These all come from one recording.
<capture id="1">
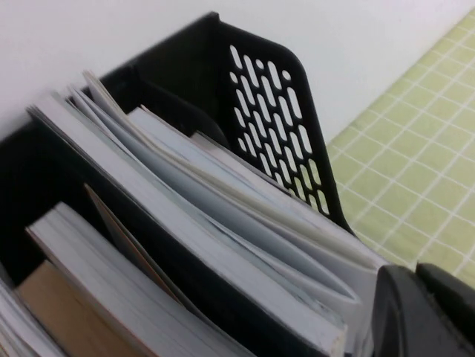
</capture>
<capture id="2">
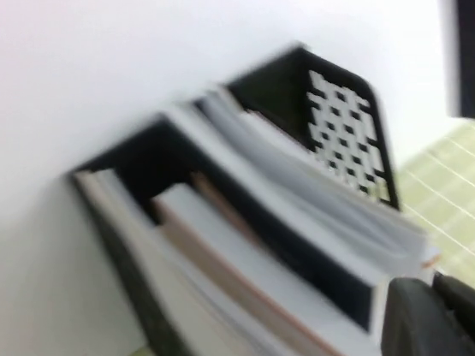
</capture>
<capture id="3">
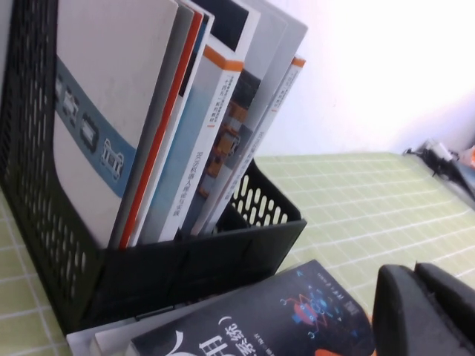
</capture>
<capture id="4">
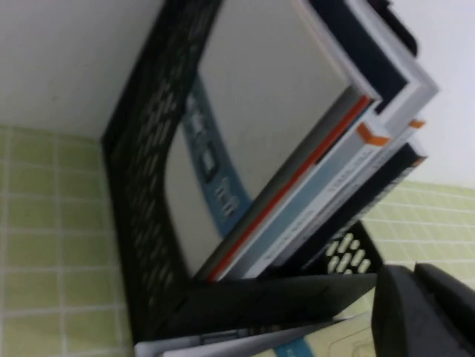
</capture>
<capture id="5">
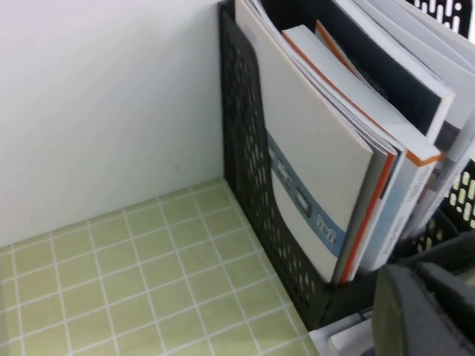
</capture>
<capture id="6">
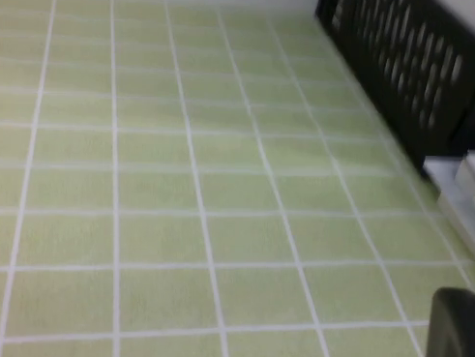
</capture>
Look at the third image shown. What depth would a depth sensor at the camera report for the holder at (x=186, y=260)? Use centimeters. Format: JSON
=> {"result_cm": 43.0}
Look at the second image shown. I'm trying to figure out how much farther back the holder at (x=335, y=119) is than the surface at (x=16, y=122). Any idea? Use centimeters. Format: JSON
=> {"result_cm": 15.3}
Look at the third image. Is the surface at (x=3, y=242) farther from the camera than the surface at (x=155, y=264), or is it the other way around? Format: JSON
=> {"result": "surface at (x=3, y=242)"}
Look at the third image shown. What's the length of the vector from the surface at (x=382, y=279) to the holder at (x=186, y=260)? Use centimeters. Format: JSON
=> {"result_cm": 33.3}
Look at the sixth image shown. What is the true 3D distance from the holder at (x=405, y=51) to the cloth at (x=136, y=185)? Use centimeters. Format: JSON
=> {"result_cm": 23.3}
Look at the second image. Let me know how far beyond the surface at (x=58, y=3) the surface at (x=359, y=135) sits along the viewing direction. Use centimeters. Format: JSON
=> {"result_cm": 16.8}
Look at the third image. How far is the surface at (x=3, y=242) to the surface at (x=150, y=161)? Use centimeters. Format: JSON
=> {"result_cm": 25.3}
